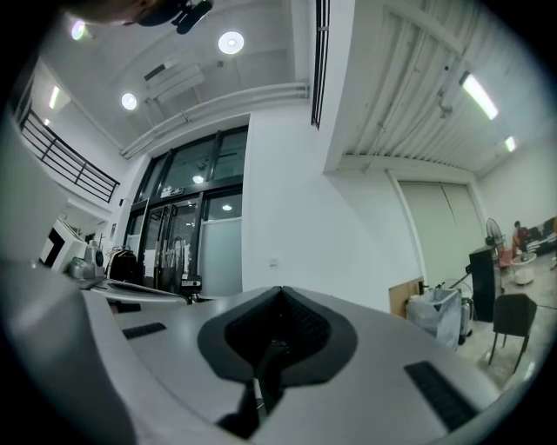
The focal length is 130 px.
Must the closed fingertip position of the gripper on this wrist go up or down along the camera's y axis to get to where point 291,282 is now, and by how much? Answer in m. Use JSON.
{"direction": "down", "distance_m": 0.597}

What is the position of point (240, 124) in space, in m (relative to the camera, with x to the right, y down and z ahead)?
(-1.002, -2.453, 2.766)

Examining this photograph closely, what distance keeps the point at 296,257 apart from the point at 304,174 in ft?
3.79

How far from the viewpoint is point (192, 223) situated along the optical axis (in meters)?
2.07

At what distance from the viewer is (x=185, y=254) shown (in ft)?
6.19

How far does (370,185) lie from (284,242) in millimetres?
1487

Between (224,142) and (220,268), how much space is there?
9.659ft

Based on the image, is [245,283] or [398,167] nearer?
[245,283]

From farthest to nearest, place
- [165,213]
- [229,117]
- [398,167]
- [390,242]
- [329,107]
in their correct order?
[229,117]
[165,213]
[398,167]
[390,242]
[329,107]

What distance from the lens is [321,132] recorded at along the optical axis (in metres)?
1.45

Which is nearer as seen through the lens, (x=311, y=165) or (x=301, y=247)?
(x=301, y=247)

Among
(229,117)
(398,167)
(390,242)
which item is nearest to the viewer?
(390,242)

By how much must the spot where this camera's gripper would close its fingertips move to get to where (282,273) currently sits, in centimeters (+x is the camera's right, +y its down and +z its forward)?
(2.6, 51.0, 129.0)

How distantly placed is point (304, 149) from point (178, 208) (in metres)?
2.61

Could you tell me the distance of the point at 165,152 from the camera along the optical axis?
2.97 m

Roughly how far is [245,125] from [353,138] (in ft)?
8.67

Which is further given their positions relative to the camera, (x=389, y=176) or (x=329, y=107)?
(x=389, y=176)

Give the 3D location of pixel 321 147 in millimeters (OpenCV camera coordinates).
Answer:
(545, -1006, 1572)

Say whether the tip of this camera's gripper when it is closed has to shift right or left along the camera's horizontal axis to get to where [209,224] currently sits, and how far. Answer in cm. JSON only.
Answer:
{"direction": "left", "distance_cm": 119.9}

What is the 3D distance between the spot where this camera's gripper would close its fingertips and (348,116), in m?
1.53

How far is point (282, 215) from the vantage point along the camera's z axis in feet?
5.30

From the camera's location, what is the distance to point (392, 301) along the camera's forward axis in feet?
3.72

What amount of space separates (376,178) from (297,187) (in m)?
1.25

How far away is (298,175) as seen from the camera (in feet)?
5.90

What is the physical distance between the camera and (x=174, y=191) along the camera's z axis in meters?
2.25

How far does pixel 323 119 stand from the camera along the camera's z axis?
1.29 meters

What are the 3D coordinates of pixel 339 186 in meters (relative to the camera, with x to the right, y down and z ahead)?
(0.814, -0.499, 1.687)
